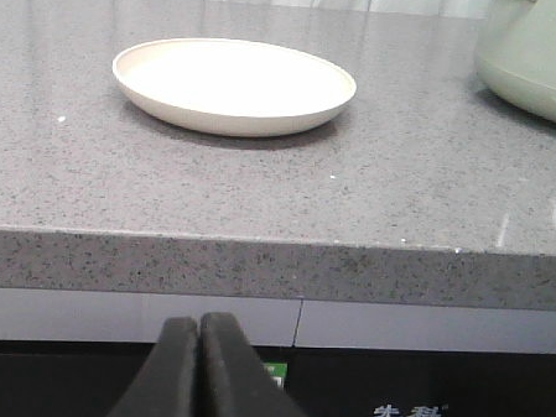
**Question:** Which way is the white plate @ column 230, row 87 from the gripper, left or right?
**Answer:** Right for the white plate @ column 230, row 87.

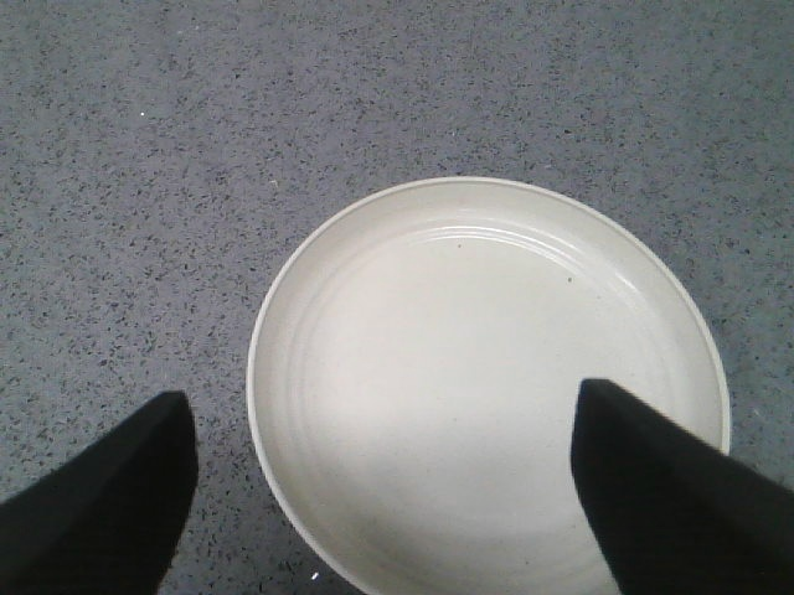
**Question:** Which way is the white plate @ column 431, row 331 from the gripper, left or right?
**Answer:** Right for the white plate @ column 431, row 331.

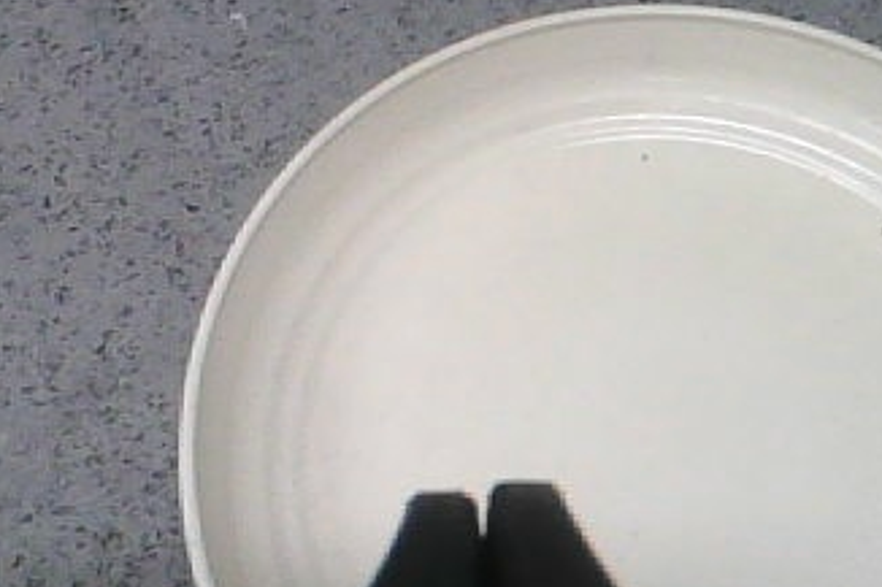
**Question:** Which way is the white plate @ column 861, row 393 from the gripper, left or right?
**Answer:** Right for the white plate @ column 861, row 393.

